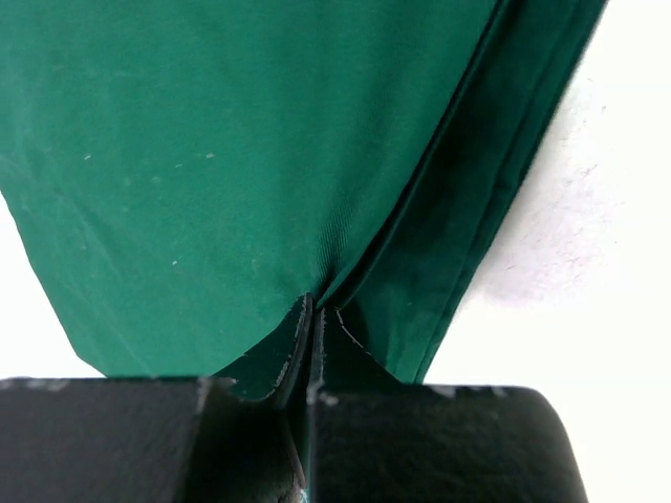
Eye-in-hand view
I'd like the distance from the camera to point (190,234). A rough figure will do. It's 19 cm away.
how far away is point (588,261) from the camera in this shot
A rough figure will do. Its depth is about 12 cm.
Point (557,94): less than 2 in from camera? no
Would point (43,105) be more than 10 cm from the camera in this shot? yes
